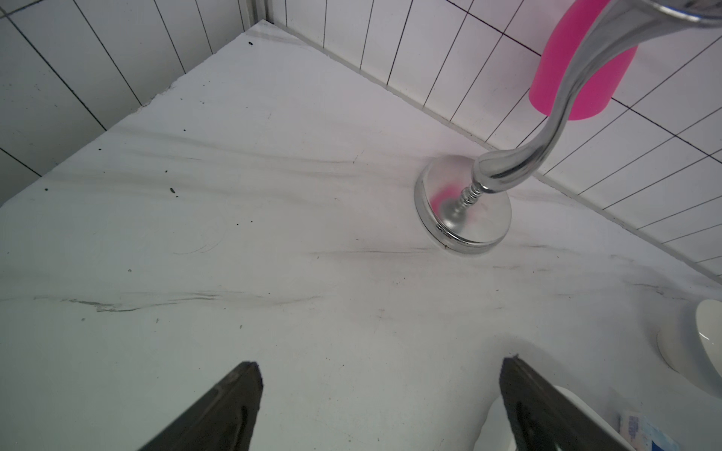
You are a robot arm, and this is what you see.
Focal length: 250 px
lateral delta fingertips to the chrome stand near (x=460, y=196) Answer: Looks like 0.123 meters to the right.
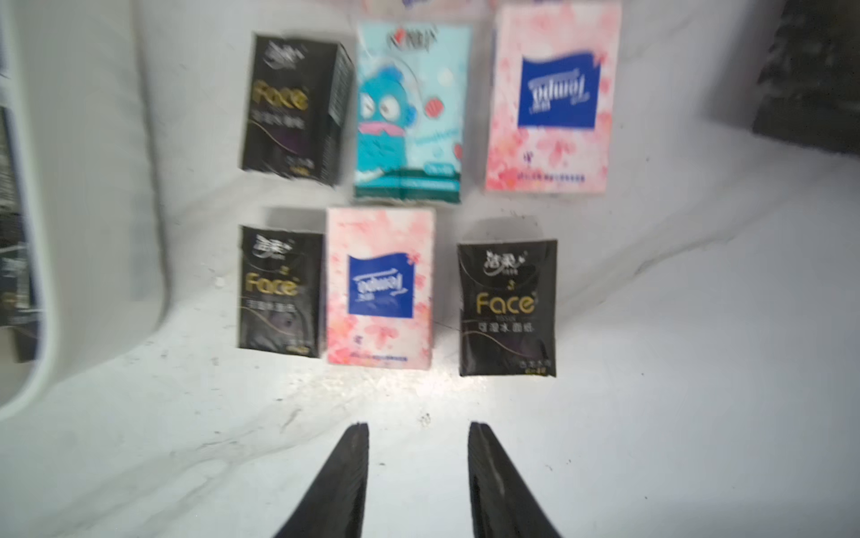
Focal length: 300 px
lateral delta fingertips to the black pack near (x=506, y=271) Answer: Looks like 0.039 meters to the right.
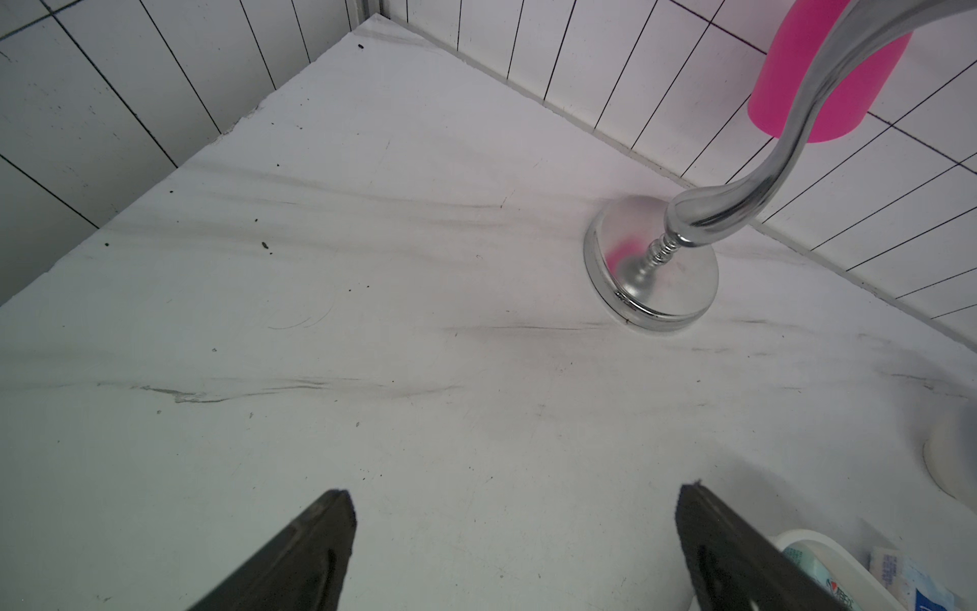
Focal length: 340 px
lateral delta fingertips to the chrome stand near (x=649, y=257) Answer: Looks like 0.147 meters to the right.
